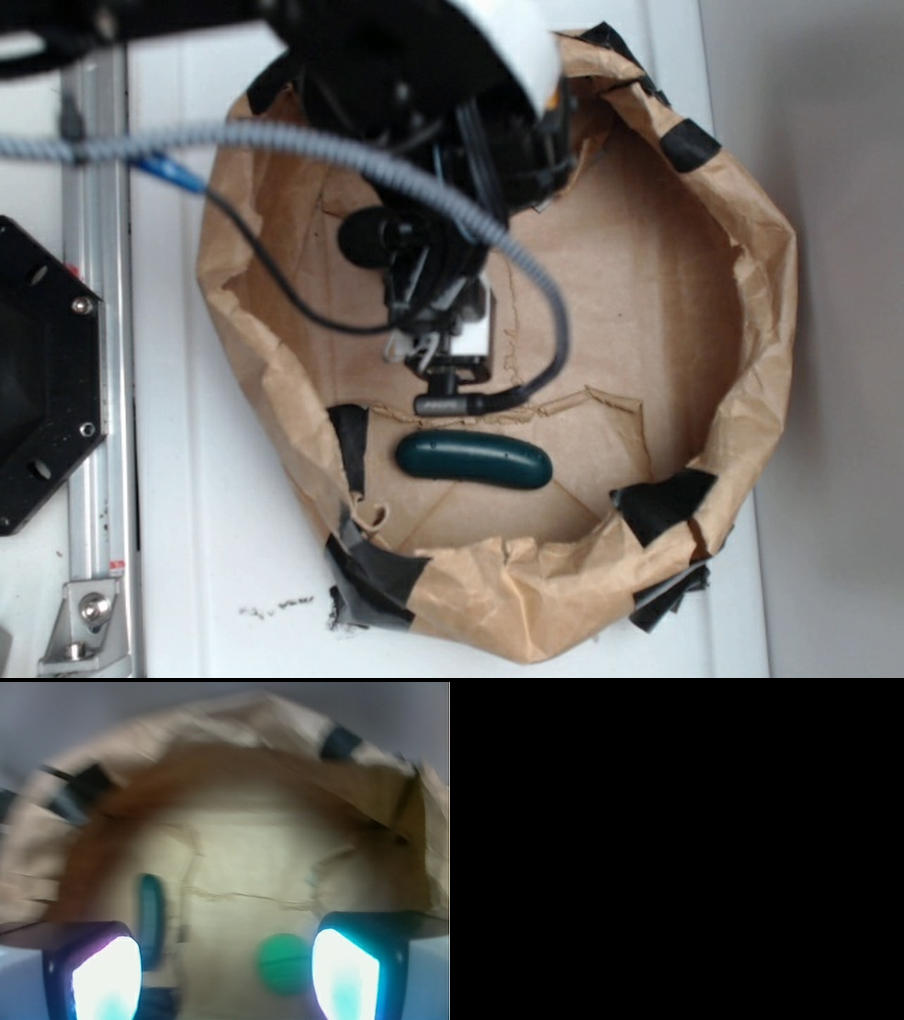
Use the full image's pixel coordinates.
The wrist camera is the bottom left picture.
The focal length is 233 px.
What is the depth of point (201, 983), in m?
0.176
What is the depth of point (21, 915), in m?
0.115
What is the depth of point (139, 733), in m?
0.127
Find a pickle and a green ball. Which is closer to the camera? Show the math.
Pickle: at (149, 918), depth ≈ 17.7 cm
Green ball: at (283, 964), depth ≈ 14.6 cm
Comparison: 14.6 < 17.7
Answer: green ball
